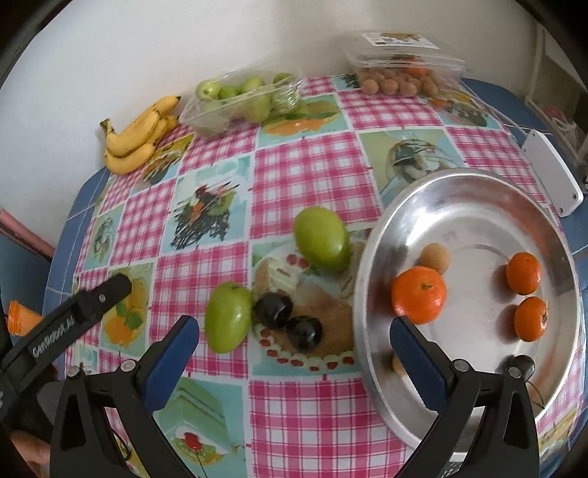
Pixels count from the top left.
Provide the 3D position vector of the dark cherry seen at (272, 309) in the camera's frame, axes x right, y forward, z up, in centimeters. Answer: (-1.5, 15.7, -4.0)
